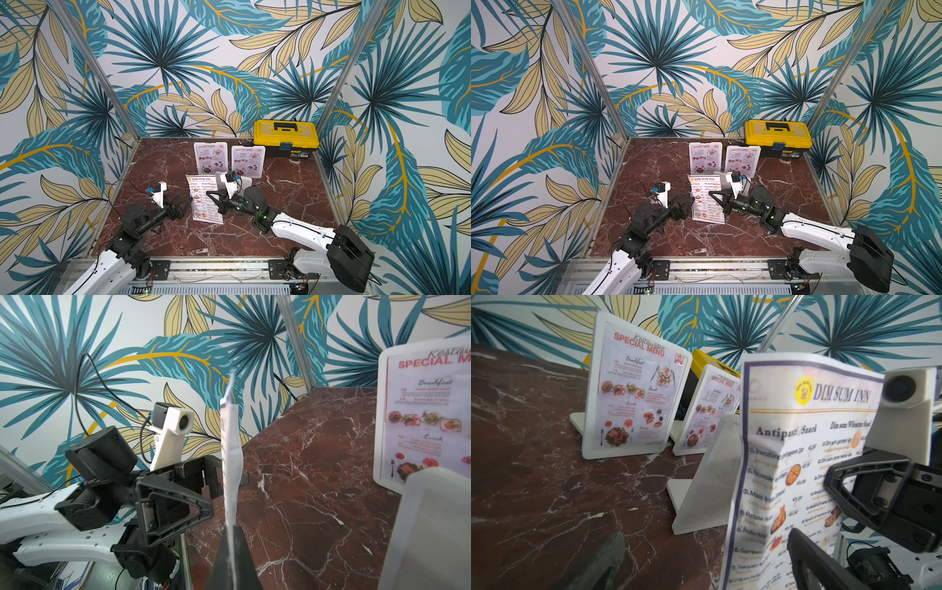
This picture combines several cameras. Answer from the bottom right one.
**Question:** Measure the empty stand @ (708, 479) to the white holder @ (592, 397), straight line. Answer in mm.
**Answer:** 214 millimetres.

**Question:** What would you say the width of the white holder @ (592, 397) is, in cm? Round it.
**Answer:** 16 centimetres.

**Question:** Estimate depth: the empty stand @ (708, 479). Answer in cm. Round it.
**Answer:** 26 centimetres.

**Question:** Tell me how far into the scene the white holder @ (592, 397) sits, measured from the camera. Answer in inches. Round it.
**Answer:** 10 inches.

